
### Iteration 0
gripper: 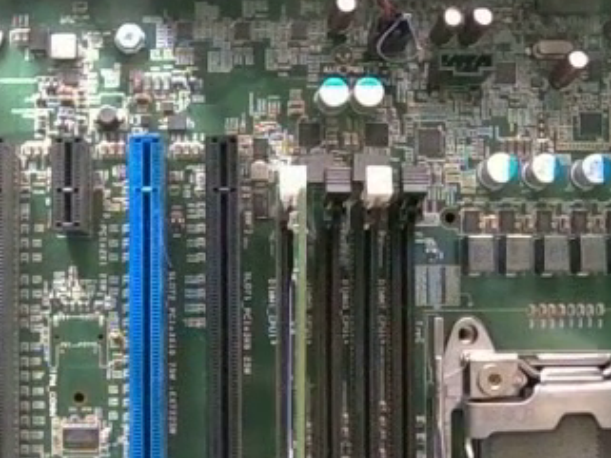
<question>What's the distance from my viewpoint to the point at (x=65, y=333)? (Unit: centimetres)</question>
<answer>~20 cm</answer>
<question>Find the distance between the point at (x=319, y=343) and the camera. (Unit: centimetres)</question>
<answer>~20 cm</answer>

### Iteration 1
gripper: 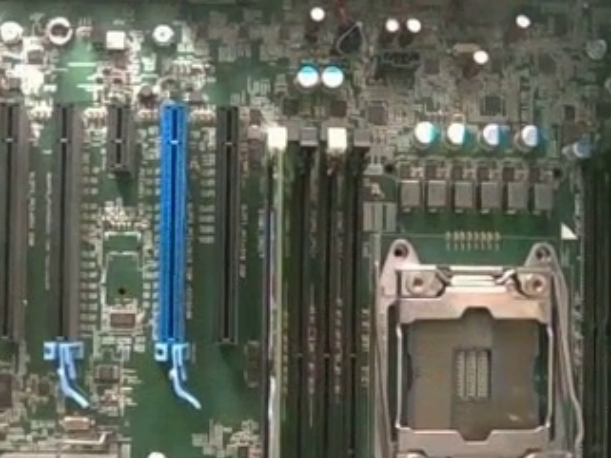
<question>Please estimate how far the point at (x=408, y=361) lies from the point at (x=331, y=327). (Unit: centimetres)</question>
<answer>~3 cm</answer>
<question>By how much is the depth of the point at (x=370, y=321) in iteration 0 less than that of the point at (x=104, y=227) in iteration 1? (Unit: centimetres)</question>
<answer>8 cm</answer>

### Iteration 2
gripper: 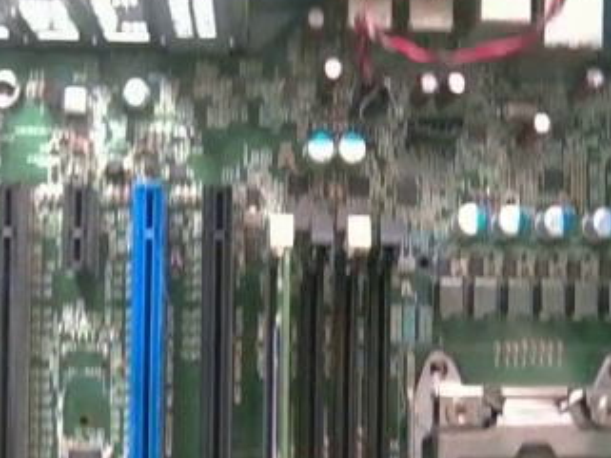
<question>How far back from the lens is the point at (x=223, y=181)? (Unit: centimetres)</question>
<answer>~23 cm</answer>
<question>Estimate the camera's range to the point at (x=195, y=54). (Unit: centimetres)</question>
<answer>~24 cm</answer>
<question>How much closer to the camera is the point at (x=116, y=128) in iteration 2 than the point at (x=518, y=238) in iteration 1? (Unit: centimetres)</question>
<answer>7 cm</answer>
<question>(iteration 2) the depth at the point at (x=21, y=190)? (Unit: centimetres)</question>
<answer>~22 cm</answer>
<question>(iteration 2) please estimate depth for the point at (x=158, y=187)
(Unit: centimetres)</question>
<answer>~22 cm</answer>
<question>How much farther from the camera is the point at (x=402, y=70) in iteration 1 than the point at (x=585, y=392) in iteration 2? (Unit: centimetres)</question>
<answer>8 cm</answer>
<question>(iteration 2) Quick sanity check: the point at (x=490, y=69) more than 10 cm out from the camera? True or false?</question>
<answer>true</answer>
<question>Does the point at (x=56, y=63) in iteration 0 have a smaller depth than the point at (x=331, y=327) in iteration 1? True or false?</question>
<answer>true</answer>
